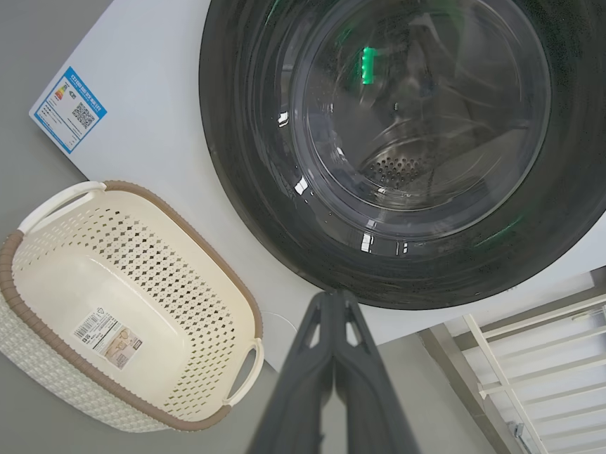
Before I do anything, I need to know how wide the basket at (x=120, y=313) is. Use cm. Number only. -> 28
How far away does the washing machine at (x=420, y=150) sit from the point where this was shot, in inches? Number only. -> 17
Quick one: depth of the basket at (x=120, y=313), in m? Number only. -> 0.46
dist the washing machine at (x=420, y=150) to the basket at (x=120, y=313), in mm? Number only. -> 456
